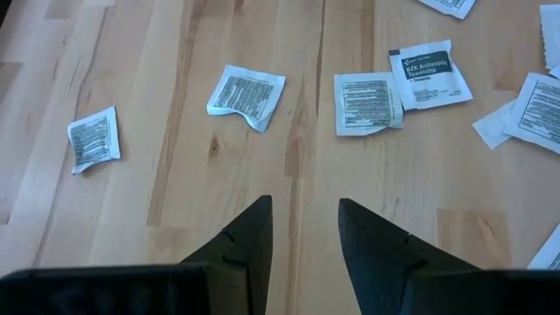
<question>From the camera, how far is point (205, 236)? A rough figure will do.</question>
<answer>~22 cm</answer>
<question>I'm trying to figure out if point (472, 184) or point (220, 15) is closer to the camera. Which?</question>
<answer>Point (472, 184)</answer>
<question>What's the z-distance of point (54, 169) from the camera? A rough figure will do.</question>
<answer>~25 cm</answer>
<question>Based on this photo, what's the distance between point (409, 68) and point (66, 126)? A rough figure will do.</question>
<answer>~31 cm</answer>
